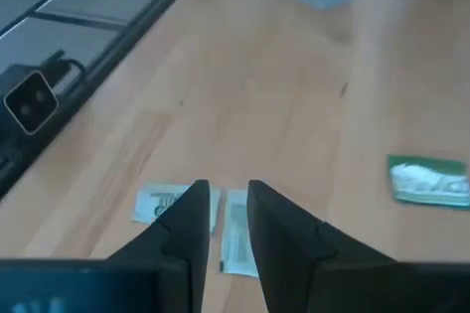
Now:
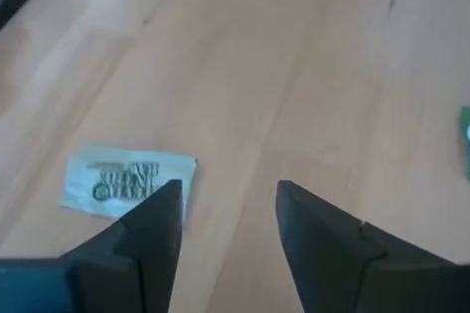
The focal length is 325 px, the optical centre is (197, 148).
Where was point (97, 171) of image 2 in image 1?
[157, 198]
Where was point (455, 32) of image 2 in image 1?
[384, 109]
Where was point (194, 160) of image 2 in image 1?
[219, 191]
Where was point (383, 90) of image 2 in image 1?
[339, 146]
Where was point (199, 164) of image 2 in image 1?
[222, 194]
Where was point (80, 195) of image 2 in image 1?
[146, 213]
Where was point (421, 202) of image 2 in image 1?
[365, 213]
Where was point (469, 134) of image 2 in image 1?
[392, 172]
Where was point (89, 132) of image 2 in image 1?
[149, 175]
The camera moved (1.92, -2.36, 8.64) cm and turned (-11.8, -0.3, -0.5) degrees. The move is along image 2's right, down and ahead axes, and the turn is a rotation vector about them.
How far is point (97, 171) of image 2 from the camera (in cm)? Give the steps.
In image 1: (157, 198)
Lens distortion: small
With the camera's turn undone = (157, 198) rotated by (11.8, 0.3, 0.5) degrees = (159, 130)
Parallax in x = 159 - 97 = 62 px
Pixels from centre = 159 - 197 = -38 px
Depth = (focal length · move right - pixels from centre · move ahead) / parallax = (325 · 1.92 - (-38) · 8.64) / 62 = (624 - (-328.32)) / 62 = 952.32 / 62 = 15.4 cm
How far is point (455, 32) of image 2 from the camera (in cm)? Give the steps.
In image 1: (384, 109)
Lens distortion: small
With the camera's turn undone = (384, 109) rotated by (11.8, 0.3, 0.5) degrees = (396, 40)
Parallax in x = 396 - 455 = -59 px
Pixels from centre = 396 - 197 = 199 px
Depth = (focal length · move right - pixels from centre · move ahead) / parallax = (325 · 1.92 - 199 · 8.64) / (-59) = (624 - 1719.36) / (-59) = -1095.36 / (-59) = 18.6 cm
